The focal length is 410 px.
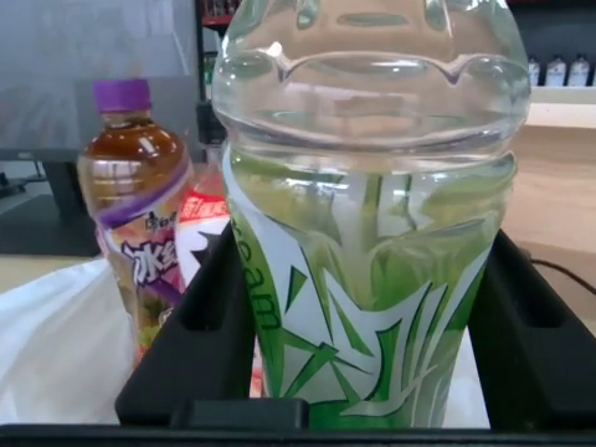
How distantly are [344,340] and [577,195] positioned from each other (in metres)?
0.451

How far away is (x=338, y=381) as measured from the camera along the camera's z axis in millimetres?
88

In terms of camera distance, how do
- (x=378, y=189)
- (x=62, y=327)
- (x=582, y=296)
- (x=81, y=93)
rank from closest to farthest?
(x=378, y=189) → (x=62, y=327) → (x=582, y=296) → (x=81, y=93)

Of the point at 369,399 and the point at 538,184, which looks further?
the point at 538,184

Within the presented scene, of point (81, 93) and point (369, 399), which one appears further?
point (81, 93)

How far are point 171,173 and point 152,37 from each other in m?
0.324

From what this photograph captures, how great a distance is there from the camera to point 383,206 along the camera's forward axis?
0.236 ft

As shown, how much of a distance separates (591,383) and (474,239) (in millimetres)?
31

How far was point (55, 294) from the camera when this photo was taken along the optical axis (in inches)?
10.95

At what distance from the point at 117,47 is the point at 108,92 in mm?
324

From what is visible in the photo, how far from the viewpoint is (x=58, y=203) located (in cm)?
61.0

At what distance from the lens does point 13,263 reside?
52.0cm

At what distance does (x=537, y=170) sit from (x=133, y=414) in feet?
1.561

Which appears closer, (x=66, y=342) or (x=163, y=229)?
(x=163, y=229)

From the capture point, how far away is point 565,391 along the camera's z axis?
0.206ft

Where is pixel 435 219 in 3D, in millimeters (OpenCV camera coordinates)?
(26, -1, 73)

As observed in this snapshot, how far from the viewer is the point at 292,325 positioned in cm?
8.5

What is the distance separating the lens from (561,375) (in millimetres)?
65

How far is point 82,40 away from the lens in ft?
1.649

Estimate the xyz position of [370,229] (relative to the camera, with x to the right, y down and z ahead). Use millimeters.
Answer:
(13, 1, 73)

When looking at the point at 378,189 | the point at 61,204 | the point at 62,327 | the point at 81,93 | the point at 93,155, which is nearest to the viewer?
the point at 378,189

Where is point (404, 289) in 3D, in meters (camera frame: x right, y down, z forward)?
(0.021, 0.013, 0.077)
